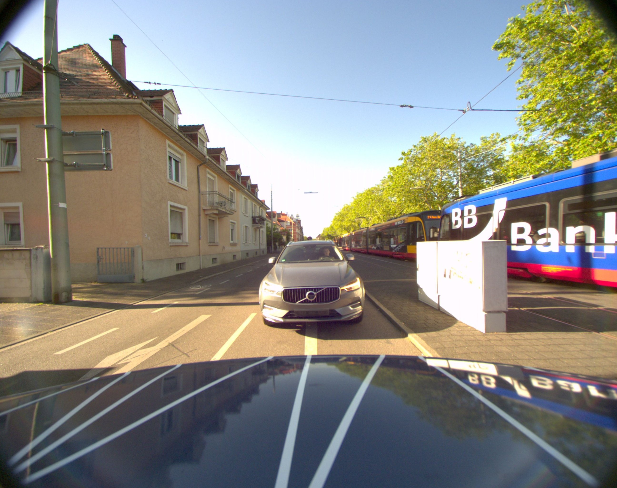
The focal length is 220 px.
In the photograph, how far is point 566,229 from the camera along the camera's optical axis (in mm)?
5785

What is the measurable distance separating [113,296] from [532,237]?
1374 cm

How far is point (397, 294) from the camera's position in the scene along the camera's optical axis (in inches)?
253

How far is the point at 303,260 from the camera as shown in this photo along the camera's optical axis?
6.93 metres

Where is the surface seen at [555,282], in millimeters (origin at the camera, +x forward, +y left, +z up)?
(6168, -6992, -1025)

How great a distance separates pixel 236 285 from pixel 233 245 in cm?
1122

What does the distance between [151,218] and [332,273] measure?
9.64 m

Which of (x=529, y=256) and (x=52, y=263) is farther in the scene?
(x=529, y=256)

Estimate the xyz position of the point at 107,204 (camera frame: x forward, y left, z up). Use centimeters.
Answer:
(920, 859, 178)

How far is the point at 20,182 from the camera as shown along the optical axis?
9207mm

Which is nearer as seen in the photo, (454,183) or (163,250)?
(163,250)

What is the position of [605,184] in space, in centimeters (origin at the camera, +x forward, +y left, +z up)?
(510, -696, 145)

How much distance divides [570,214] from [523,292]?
235cm

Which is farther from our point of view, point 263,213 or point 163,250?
point 263,213

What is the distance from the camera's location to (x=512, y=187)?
7.71 metres

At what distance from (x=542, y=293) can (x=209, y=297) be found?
1001 cm

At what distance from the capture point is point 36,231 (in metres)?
9.25

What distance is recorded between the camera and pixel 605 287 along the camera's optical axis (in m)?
5.13

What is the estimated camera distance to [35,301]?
5787 millimetres

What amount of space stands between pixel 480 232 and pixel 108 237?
15811 mm

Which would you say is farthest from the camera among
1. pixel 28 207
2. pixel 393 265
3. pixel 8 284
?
pixel 393 265

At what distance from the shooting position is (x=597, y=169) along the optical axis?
17.1 feet

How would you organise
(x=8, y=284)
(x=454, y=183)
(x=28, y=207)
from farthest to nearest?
(x=454, y=183)
(x=28, y=207)
(x=8, y=284)
